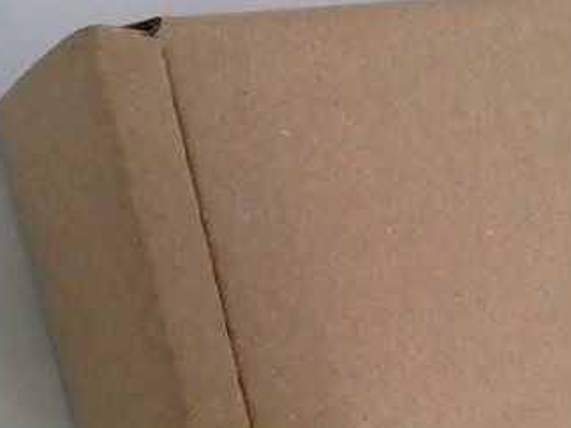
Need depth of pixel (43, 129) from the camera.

approx. 9.6 cm

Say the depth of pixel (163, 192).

approx. 8.0 cm

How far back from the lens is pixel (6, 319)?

approx. 11.2 cm

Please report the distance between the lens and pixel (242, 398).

approx. 8.1 cm

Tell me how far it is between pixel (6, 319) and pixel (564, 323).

approx. 9.2 cm

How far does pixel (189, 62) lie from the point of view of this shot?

approx. 8.4 cm

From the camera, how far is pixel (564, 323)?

approx. 11.5 cm

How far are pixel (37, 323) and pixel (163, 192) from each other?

approx. 4.9 cm

